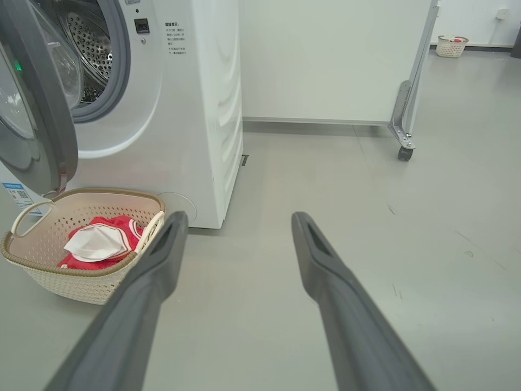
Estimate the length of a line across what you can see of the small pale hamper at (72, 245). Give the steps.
True span ≈ 23.9 cm
Edge pixels: (43, 286), (112, 189)
Span in pixels = √((112 − 43)² + (286 − 189)²) = 119 px
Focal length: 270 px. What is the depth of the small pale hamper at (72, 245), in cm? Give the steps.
Distance from the camera = focal length × true span ÷ span in pixels = 270 × 23.9 ÷ 119 = 54.2 cm
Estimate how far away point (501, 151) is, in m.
0.949
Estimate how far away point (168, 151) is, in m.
0.533
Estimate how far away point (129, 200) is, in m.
0.610
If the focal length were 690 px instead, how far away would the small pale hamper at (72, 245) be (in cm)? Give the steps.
Distance from the camera = focal length × true span ÷ span in pixels = 690 × 23.9 ÷ 119 = 138.6 cm
